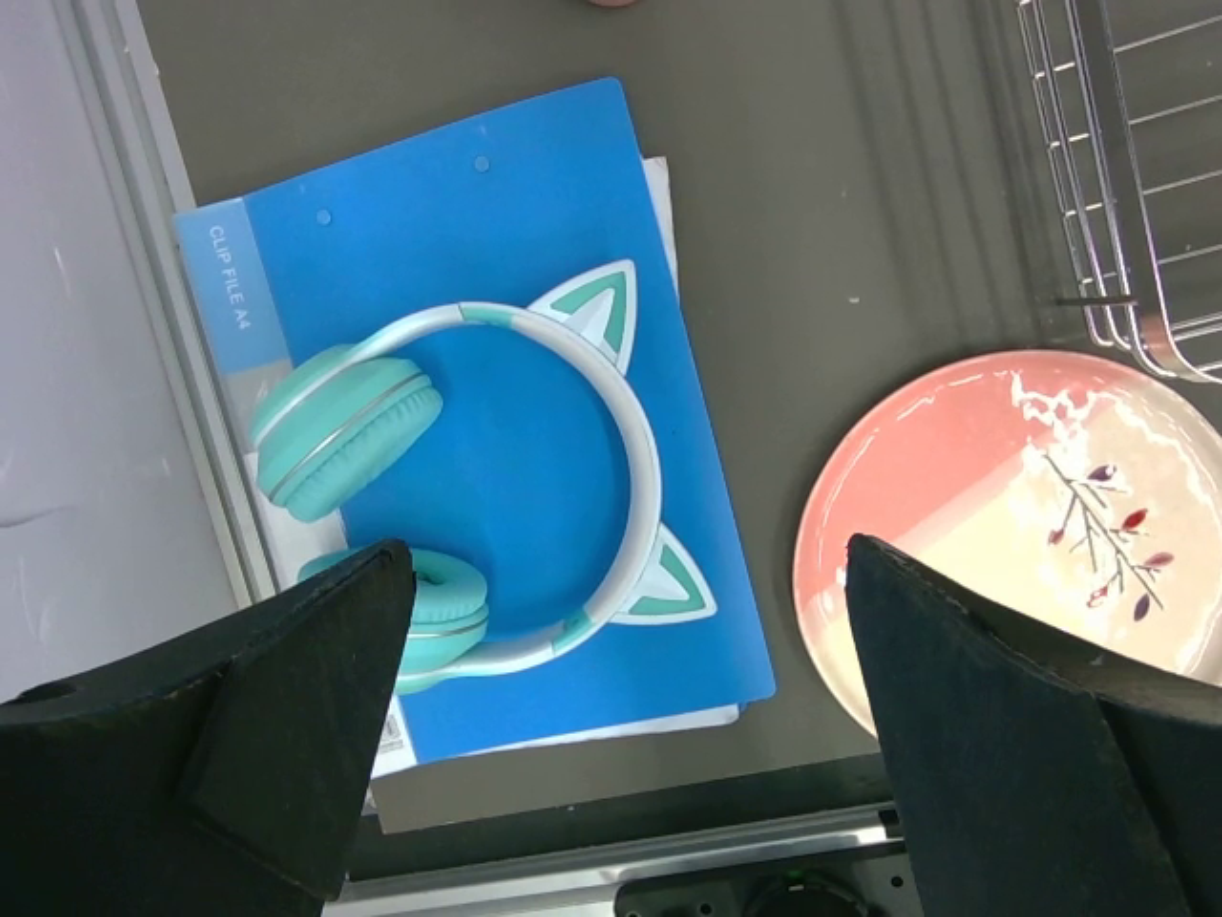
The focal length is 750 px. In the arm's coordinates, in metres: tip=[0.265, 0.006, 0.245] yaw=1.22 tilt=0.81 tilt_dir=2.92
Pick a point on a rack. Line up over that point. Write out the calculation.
Rack: pixel (1093, 77)
Spot straight below the gripper: (690, 466)
Error right in the image ~ 0.139 m
Error up in the image ~ 0.139 m
Image right, in the arm's axes = (cos(yaw), sin(yaw)) = (cos(1.22), sin(1.22)) = (0.344, 0.939)
Image up, in the arm's axes = (-sin(yaw), cos(yaw)) = (-0.939, 0.344)
Move = error right * image right + error up * image up = 0.139 * (0.344, 0.939) + 0.139 * (-0.939, 0.344) = (-0.083, 0.178) m
Target = tip + move = (0.265, 0.006) + (-0.083, 0.178) = (0.182, 0.184) m
Distance to move = sqrt((-0.083)**2 + 0.178**2) = 0.196 m
Lined up to begin with (within 0.02 m)? 0.196 >= 0.02, so no
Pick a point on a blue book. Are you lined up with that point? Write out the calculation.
Blue book: pixel (499, 205)
Spot straight below the gripper: (690, 466)
Error right in the image ~ -0.093 m
Error up in the image ~ 0.127 m
Image right, in the arm's axes = (cos(yaw), sin(yaw)) = (cos(1.22), sin(1.22)) = (0.344, 0.939)
Image up, in the arm's axes = (-sin(yaw), cos(yaw)) = (-0.939, 0.344)
Move = error right * image right + error up * image up = -0.093 * (0.344, 0.939) + 0.127 * (-0.939, 0.344) = (-0.151, -0.044) m
Target = tip + move = (0.265, 0.006) + (-0.151, -0.044) = (0.114, -0.038) m
Distance to move = sqrt((-0.151)**2 + (-0.044)**2) = 0.157 m
Lined up (within 0.02 m)? 0.157 >= 0.02, so no
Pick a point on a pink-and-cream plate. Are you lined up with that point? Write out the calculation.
Pink-and-cream plate: pixel (1051, 478)
Spot straight below the gripper: (690, 466)
Error right in the image ~ 0.169 m
Error up in the image ~ -0.004 m
Image right, in the arm's axes = (cos(yaw), sin(yaw)) = (cos(1.22), sin(1.22)) = (0.344, 0.939)
Image up, in the arm's axes = (-sin(yaw), cos(yaw)) = (-0.939, 0.344)
Move = error right * image right + error up * image up = 0.169 * (0.344, 0.939) + (-0.004) * (-0.939, 0.344) = (0.062, 0.157) m
Target = tip + move = (0.265, 0.006) + (0.062, 0.157) = (0.327, 0.163) m
Distance to move = sqrt(0.062**2 + 0.157**2) = 0.169 m
Lined up (within 0.02 m)? 0.169 >= 0.02, so no
